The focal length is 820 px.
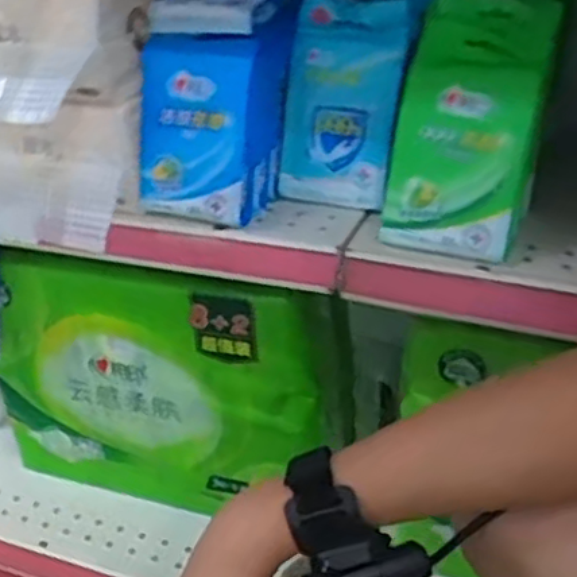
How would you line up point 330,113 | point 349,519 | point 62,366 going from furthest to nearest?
point 62,366 → point 330,113 → point 349,519

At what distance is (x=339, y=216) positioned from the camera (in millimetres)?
624

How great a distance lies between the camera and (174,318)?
0.689 m

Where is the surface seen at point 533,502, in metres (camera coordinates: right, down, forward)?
(0.120, 0.105, 0.408)

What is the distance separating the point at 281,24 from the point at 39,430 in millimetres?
482

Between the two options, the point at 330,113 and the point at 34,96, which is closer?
the point at 34,96

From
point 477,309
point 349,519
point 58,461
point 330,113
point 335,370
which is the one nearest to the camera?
point 349,519

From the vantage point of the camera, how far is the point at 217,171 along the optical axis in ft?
1.972

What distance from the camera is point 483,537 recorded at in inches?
17.63

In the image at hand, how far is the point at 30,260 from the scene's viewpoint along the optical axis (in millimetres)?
700

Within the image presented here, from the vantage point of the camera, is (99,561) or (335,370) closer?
(335,370)

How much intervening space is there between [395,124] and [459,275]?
0.120m

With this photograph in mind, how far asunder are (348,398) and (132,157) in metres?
0.269

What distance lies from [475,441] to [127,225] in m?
0.338

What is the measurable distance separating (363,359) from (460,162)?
0.210 m

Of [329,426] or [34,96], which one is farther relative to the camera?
[329,426]

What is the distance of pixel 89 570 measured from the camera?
30.67 inches

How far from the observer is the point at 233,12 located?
58.5 centimetres

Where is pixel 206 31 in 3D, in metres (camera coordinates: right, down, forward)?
(-0.060, -0.187, 0.602)

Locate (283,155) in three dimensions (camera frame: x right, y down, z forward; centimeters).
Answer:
(-0.4, -10.2, 63.3)

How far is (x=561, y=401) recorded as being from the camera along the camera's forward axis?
388 millimetres

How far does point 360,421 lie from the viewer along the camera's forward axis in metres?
0.730

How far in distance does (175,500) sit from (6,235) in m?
0.319
